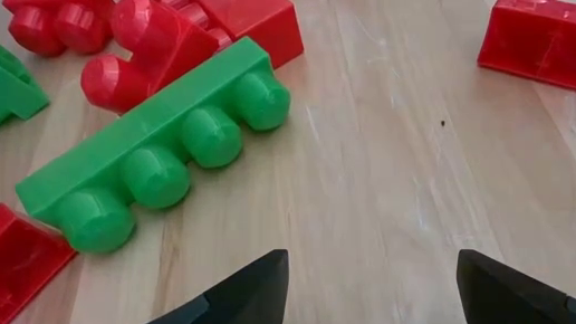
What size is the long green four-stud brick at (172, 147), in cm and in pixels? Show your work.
Real span ≈ 12.1 cm
Edges: (53, 225), (276, 80)
Apparent span = √((276 − 53)² + (225 − 80)²) = 266 px
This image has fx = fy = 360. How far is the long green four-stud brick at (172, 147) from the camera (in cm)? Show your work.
Depth = focal length × real span ÷ apparent span = 360 × 12.1 ÷ 266 = 16.4 cm
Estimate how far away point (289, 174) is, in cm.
18.3
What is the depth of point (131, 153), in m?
0.165
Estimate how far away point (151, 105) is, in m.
0.173
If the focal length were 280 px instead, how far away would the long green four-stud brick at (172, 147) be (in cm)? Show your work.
Depth = focal length × real span ÷ apparent span = 280 × 12.1 ÷ 266 = 12.7 cm
